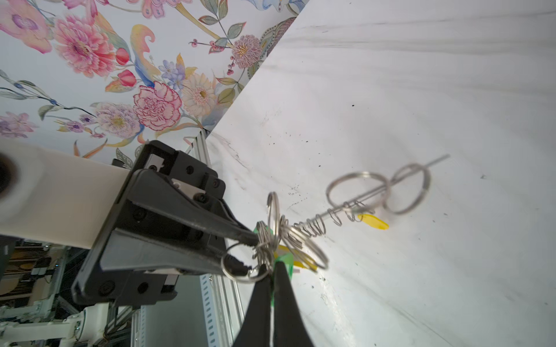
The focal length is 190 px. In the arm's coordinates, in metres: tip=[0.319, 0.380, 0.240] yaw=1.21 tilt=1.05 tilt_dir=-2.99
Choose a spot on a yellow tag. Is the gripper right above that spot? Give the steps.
Yellow tag: pixel (367, 218)
Spot straight below the gripper: (379, 258)
Error right in the picture ~ -0.005 m
Error up in the picture ~ 0.047 m
Picture right, in the arm's axes = (cos(yaw), sin(yaw)) = (cos(1.21), sin(1.21)) = (0.353, 0.936)
Picture up, in the arm's axes = (-sin(yaw), cos(yaw)) = (-0.936, 0.353)
Move = error right * picture right + error up * picture up = -0.005 * (0.353, 0.936) + 0.047 * (-0.936, 0.353) = (-0.046, 0.012) m
Target = tip + move = (0.319, 0.380) + (-0.046, 0.012) = (0.273, 0.392) m
Length of the move = sqrt((-0.046)**2 + 0.012**2) = 0.048 m
Lined up (within 0.02 m)? 0.048 >= 0.02, so no
